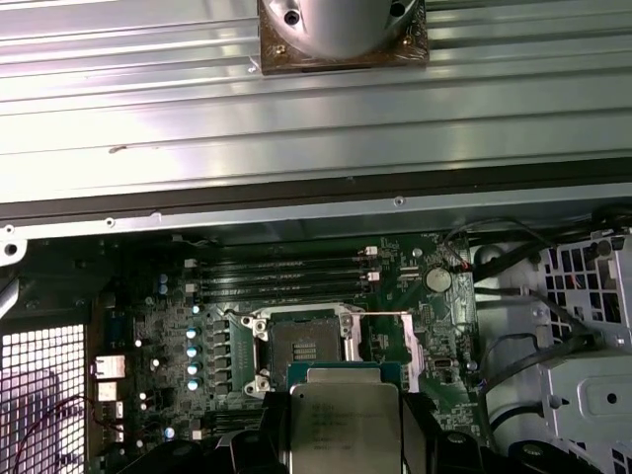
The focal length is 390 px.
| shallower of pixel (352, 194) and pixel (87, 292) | Pixel (352, 194) |
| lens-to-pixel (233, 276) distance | 32.9 cm |
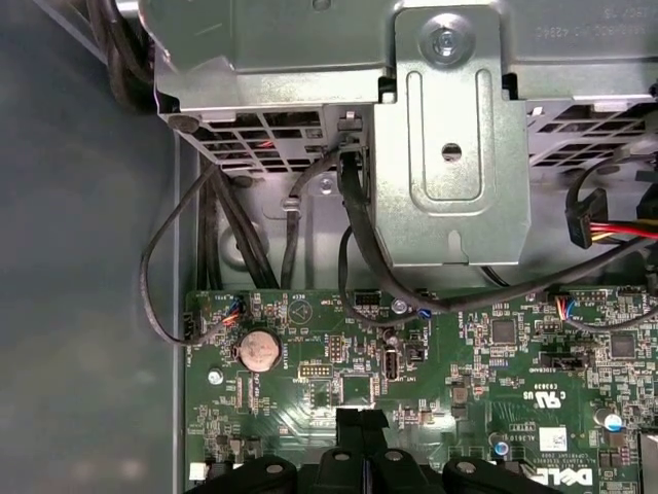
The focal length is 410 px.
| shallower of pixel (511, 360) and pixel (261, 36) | Pixel (261, 36) |
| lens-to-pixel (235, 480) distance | 9.1 cm |
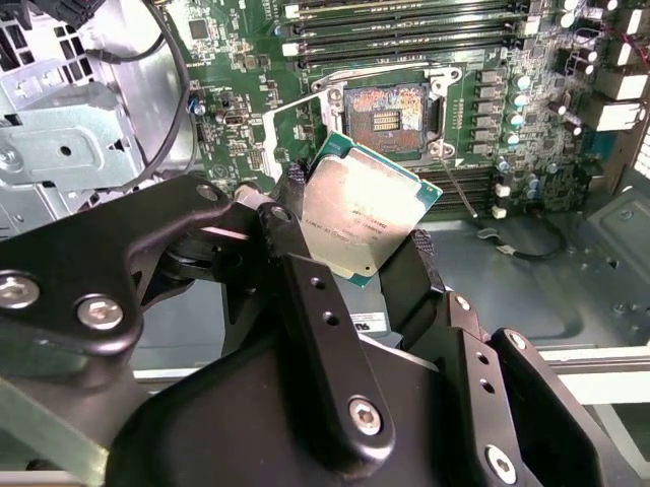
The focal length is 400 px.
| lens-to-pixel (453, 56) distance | 26.7 cm |
